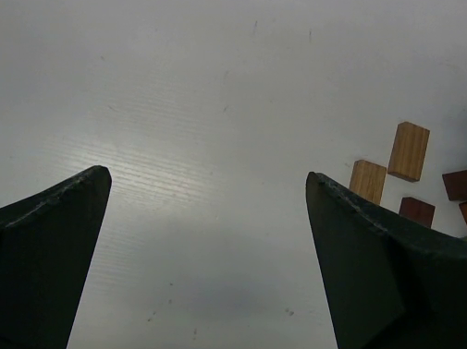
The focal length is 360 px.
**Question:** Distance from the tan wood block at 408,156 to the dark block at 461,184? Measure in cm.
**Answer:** 7 centimeters

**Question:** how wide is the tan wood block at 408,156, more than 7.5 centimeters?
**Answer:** No

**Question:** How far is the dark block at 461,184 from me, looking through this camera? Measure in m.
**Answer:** 0.39 meters

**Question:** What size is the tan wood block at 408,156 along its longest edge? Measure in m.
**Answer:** 0.06 meters

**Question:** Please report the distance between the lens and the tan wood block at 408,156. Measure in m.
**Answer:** 0.38 meters

